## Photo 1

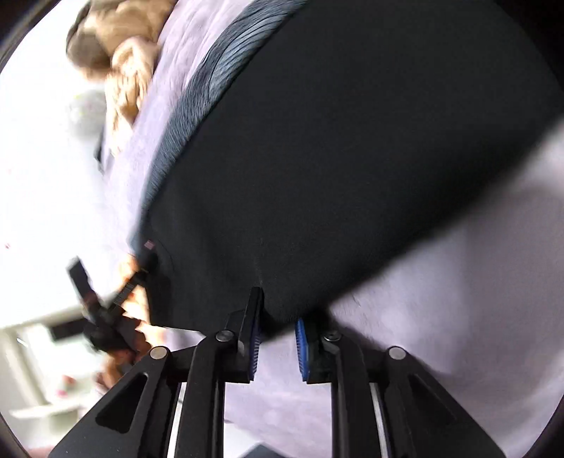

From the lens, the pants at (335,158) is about 3.5 in away.
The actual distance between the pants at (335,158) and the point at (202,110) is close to 4.7 in.
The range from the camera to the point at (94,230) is 57.1 in.
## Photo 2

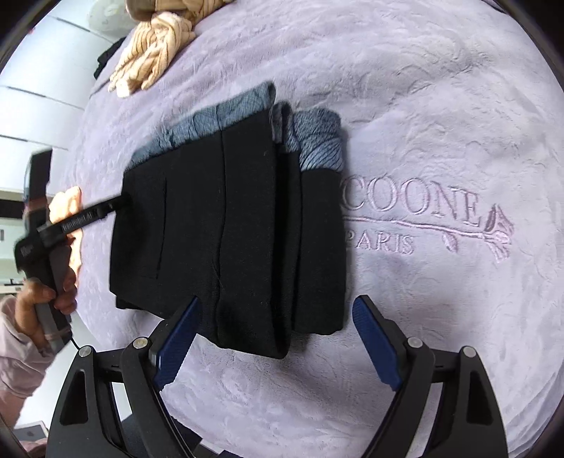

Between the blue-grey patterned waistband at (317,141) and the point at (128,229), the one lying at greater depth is the point at (128,229).
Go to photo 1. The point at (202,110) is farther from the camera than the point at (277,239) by 1.0 in.
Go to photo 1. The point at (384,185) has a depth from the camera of 3.0 in.
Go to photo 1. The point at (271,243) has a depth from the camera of 4.8 in.
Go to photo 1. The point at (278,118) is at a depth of 4.2 in.
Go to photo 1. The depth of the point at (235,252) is 5.7 in.
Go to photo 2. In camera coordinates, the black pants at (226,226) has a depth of 5.7 in.
